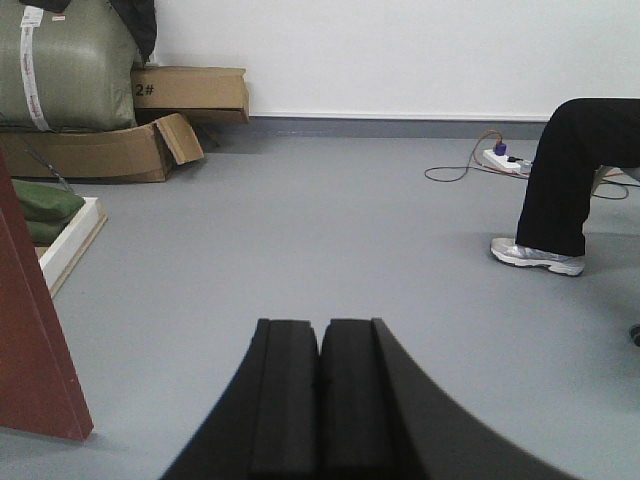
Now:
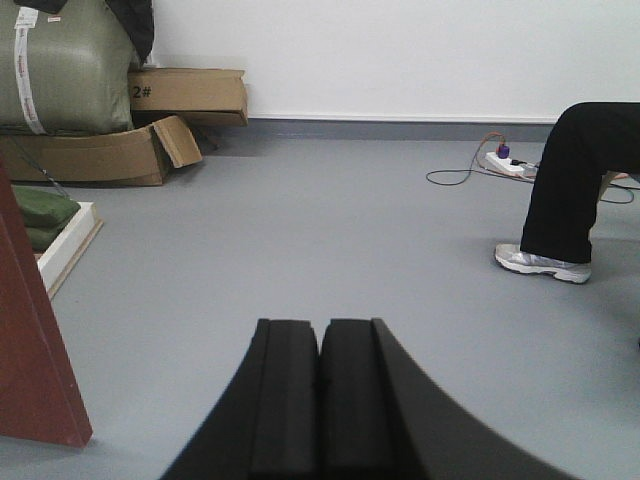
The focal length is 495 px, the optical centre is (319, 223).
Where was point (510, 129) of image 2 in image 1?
[507, 127]
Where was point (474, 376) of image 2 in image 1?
[469, 364]
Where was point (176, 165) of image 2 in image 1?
[178, 162]
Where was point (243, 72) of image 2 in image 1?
[244, 71]
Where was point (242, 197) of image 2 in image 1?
[243, 193]
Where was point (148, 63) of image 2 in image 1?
[151, 62]
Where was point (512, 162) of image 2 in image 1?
[509, 159]
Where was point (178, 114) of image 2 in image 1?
[180, 112]
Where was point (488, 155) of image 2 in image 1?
[485, 152]
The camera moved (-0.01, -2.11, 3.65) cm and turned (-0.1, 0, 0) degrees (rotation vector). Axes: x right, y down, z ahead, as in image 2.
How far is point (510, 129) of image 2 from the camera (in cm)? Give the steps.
In image 1: (507, 127)
Lens distortion: small
Without the rotation = (507, 127) rotated by (0.1, 0, 0) degrees = (507, 126)
Disparity in x = 507 - 510 = -3 px, too small to triangulate
Estimated depth ≈ 258.4 cm
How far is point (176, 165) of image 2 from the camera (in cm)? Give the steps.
In image 1: (178, 162)
Lens distortion: small
Without the rotation = (178, 162) rotated by (0.1, 0, 0) degrees = (178, 161)
Disparity in y = 161 - 165 = -4 px, too small to triangulate
Estimated depth ≈ 207.2 cm
